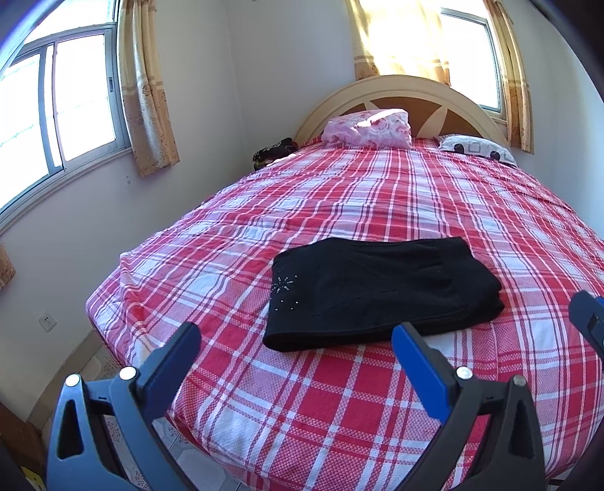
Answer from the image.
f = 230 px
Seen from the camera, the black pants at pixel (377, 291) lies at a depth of two hundred forty-three millimetres.
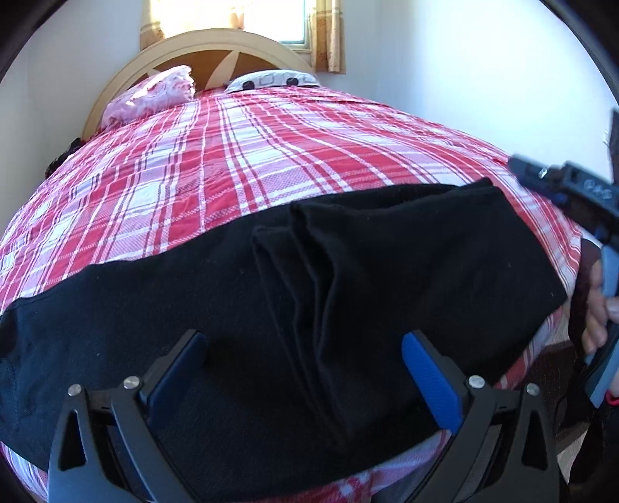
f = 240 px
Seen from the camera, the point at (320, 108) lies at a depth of five hundred eighty millimetres.
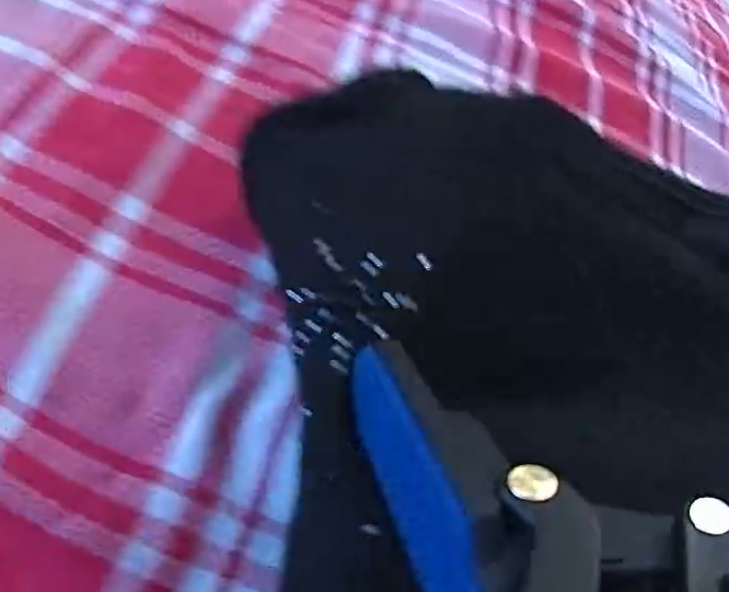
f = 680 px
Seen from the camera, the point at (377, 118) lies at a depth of one hundred ninety-one millimetres.
